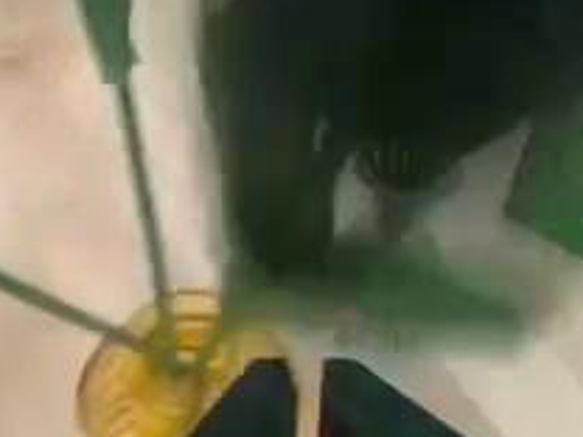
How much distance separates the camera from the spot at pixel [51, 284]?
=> Somewhere near 41.4 cm.
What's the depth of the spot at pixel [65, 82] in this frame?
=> I'd say 52.2 cm.
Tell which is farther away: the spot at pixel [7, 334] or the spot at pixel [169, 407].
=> The spot at pixel [7, 334] is more distant.
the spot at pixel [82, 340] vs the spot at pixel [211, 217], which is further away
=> Looks like the spot at pixel [211, 217].
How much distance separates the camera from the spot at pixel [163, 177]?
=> Somewhere near 47.2 cm.
